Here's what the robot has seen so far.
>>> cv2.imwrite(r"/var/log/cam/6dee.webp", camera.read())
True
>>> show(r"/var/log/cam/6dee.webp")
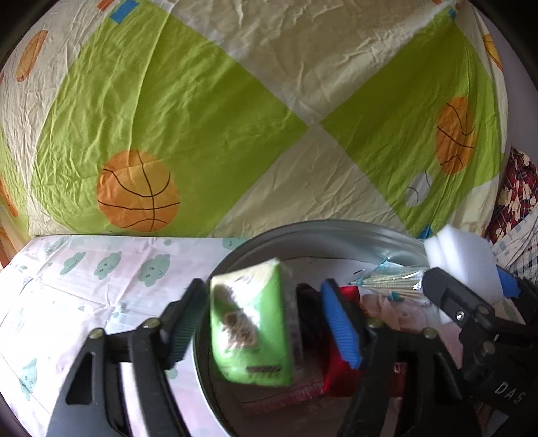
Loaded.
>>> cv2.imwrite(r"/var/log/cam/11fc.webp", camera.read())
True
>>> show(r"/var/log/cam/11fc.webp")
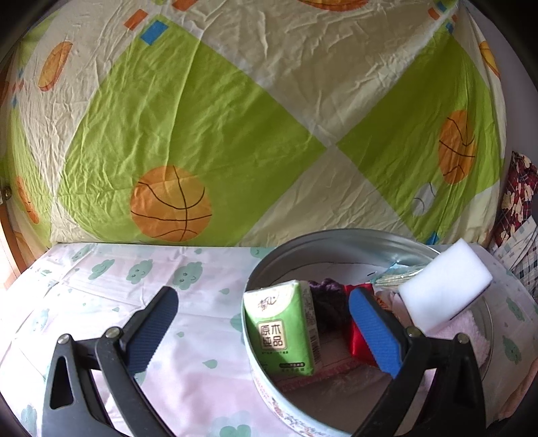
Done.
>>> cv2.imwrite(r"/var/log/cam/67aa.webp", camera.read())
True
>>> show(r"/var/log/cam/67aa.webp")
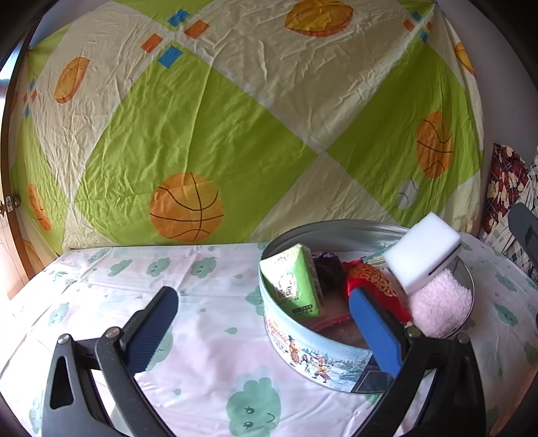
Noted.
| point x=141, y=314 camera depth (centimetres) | 7.5 |
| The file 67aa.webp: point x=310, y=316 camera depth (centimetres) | 16.0 |
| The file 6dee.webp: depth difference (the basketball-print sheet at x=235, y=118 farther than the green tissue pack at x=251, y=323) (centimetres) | 11.7 |
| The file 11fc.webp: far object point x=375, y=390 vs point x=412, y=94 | point x=412, y=94 |
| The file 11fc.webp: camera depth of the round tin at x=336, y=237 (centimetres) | 27.4 |
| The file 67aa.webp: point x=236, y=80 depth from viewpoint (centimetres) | 26.8 |
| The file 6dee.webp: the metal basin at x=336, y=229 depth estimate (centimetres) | 24.6 |
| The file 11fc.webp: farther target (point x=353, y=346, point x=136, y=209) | point x=136, y=209 |
